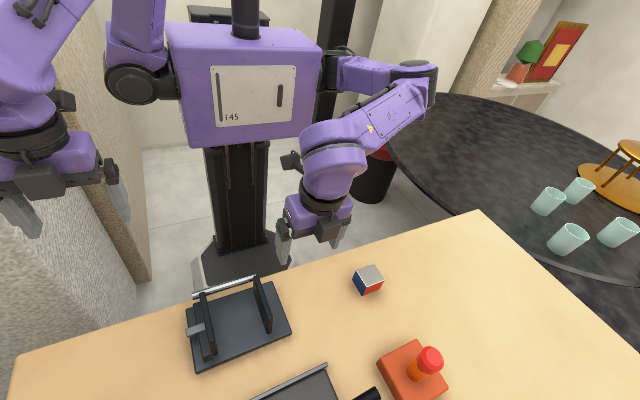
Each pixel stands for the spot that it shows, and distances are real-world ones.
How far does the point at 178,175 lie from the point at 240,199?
113.4 centimetres

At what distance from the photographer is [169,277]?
1477mm

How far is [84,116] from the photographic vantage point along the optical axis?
87.7 cm

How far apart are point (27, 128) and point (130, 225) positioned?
3.413ft

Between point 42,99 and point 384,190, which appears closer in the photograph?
point 42,99

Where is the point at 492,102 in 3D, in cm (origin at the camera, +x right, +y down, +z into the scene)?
(117.7, -66.5, 193.1)

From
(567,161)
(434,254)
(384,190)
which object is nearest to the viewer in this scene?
(434,254)

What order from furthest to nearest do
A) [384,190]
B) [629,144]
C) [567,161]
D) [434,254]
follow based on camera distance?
[384,190], [567,161], [629,144], [434,254]

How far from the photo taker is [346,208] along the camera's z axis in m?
0.42

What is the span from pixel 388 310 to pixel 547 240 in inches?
28.57

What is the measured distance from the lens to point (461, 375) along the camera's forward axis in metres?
0.59

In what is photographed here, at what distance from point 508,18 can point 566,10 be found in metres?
2.16

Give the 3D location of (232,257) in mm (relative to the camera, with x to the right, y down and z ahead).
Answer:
(-413, 271, 1336)

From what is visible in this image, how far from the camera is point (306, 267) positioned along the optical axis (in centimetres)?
72.0

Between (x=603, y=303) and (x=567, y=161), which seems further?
(x=567, y=161)

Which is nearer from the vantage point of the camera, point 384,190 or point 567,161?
point 567,161

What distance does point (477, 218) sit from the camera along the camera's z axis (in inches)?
38.00

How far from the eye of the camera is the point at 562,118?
3220 millimetres

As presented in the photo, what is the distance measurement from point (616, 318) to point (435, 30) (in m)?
1.65

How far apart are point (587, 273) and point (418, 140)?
0.80 meters

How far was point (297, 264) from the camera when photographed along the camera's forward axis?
1.40 metres

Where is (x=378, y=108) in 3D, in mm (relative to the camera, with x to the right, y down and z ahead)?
(83, -130, 402)

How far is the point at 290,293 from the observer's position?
2.172 ft
